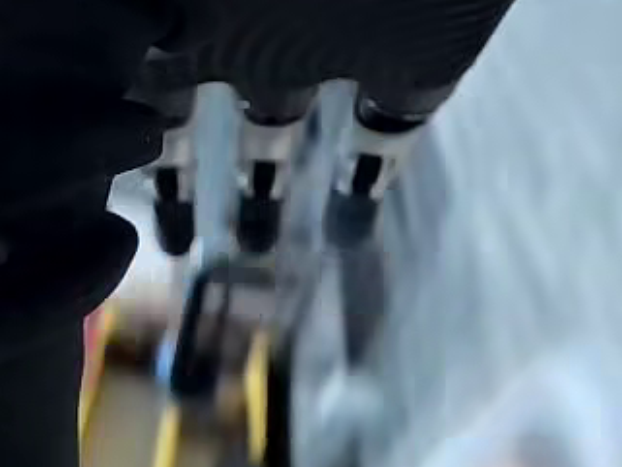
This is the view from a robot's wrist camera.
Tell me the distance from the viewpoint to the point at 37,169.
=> ~0.051 m
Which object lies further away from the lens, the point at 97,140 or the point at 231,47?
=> The point at 231,47
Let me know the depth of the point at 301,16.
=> ~0.078 m
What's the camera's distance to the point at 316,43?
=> ~0.085 m
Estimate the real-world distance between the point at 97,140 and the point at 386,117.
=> ~0.086 m
